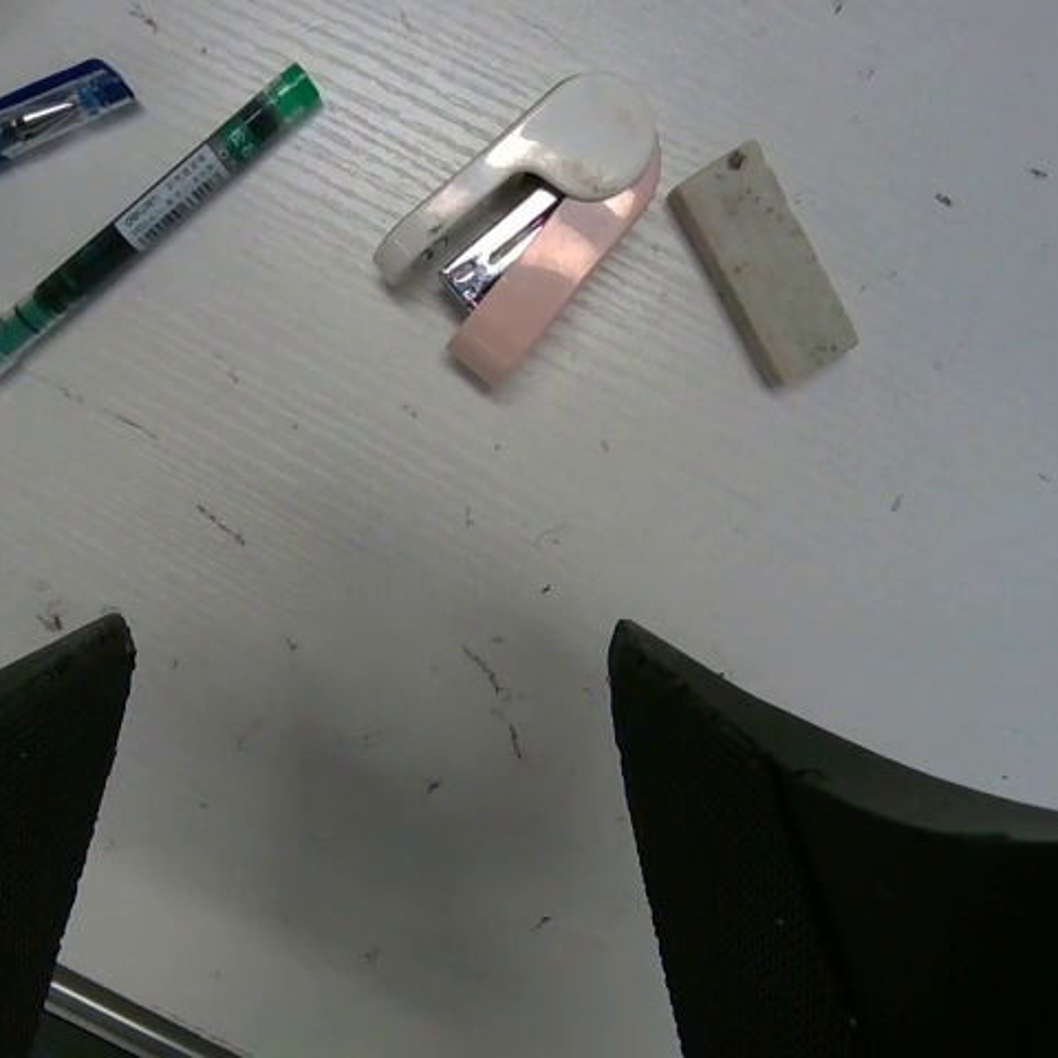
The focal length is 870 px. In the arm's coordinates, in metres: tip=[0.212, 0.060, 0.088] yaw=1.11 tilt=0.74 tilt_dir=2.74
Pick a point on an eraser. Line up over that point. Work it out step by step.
Eraser: at (739, 221)
Spot straight below the gripper: (398, 561)
Error right in the image ~ 0.079 m
Error up in the image ~ 0.084 m
Image right, in the arm's axes = (cos(yaw), sin(yaw)) = (cos(1.11), sin(1.11)) = (0.445, 0.896)
Image up, in the arm's axes = (-sin(yaw), cos(yaw)) = (-0.896, 0.445)
Move = error right * image right + error up * image up = 0.079 * (0.445, 0.896) + 0.084 * (-0.896, 0.445) = (-0.040, 0.108) m
New position = tip + move = (0.212, 0.060) + (-0.040, 0.108) = (0.172, 0.168) m
Distance to move = sqrt((-0.040)**2 + 0.108**2) = 0.115 m
Lined up before the move (within 0.02 m)? 0.115 >= 0.02, so no
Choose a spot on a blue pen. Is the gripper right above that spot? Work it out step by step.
Blue pen: at (82, 93)
Spot straight below the gripper: (398, 561)
Error right in the image ~ -0.076 m
Error up in the image ~ 0.115 m
Image right, in the arm's axes = (cos(yaw), sin(yaw)) = (cos(1.11), sin(1.11)) = (0.445, 0.896)
Image up, in the arm's axes = (-sin(yaw), cos(yaw)) = (-0.896, 0.445)
Move = error right * image right + error up * image up = -0.076 * (0.445, 0.896) + 0.115 * (-0.896, 0.445) = (-0.137, -0.017) m
New position = tip + move = (0.212, 0.060) + (-0.137, -0.017) = (0.075, 0.043) m
Distance to move = sqrt((-0.137)**2 + (-0.017)**2) = 0.138 m
Lined up (within 0.02 m)? 0.138 >= 0.02, so no
